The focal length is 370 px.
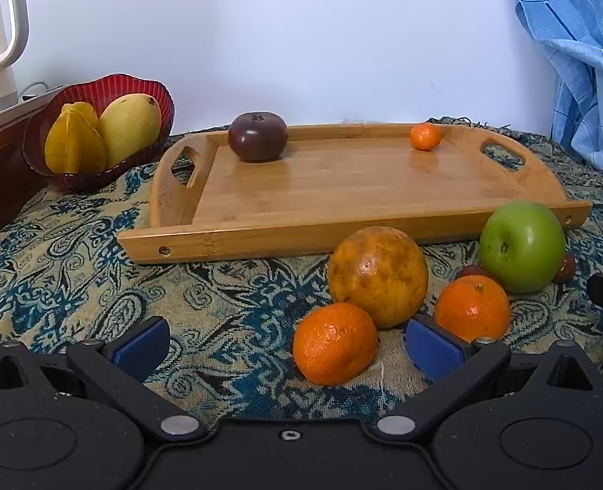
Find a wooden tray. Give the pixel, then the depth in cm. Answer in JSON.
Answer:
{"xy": [341, 194], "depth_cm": 31.2}

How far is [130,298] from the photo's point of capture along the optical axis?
8.36 inches

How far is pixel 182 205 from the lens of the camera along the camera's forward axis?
0.912ft

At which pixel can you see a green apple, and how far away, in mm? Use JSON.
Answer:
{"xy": [521, 246], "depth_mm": 188}

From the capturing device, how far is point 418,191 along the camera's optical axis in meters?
0.316

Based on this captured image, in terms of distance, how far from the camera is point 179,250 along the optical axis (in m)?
0.234

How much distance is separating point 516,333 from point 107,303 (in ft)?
0.813

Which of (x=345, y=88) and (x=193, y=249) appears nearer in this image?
(x=193, y=249)

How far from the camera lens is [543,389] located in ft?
0.214

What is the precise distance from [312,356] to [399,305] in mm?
52

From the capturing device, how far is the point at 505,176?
1.104 ft

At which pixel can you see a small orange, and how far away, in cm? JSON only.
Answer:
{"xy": [425, 136], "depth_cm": 39.8}

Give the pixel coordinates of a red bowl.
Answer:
(44, 150)

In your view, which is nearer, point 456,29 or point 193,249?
point 193,249

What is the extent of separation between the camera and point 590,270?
21.8 cm

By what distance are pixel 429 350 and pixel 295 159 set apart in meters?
0.303

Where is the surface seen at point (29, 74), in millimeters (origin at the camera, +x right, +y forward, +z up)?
(-547, 535, 338)

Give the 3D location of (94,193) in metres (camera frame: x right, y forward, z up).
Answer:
(-0.242, 0.382, 0.059)

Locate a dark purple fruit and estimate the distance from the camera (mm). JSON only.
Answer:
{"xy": [257, 136], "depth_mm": 366}

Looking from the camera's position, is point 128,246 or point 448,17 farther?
point 448,17

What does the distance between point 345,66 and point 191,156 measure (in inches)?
14.95

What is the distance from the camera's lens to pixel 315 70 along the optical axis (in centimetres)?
60.7
